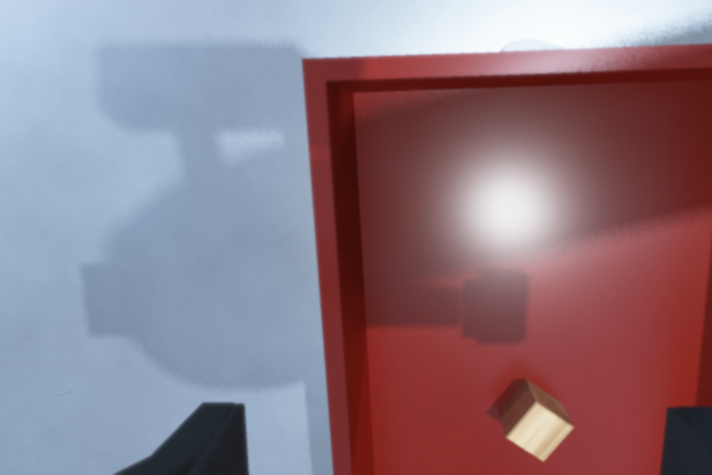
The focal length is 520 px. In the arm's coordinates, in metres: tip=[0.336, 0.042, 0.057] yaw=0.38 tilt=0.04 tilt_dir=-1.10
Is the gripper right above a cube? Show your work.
Cube: at (535, 421)
Going straight down, the gripper lands at: (435, 305)
Offset right in the image ≈ 0.039 m
Offset up in the image ≈ -0.042 m
Image right, in the arm's axes = (cos(yaw), sin(yaw)) = (cos(0.38), sin(0.38)) = (0.929, 0.371)
Image up, in the arm's axes = (-sin(yaw), cos(yaw)) = (-0.371, 0.929)
Move = offset right × image right + offset up × image up = 0.039 × (0.929, 0.371) + (-0.042) × (-0.371, 0.929) = (0.052, -0.025) m
Goal = tip + move = (0.336, 0.042) + (0.052, -0.025) = (0.388, 0.017) m
Distance to move = √(0.052² + (-0.025)²) = 0.058 m
Lined up (within 0.02 m)? 0.058 ≥ 0.02, so no
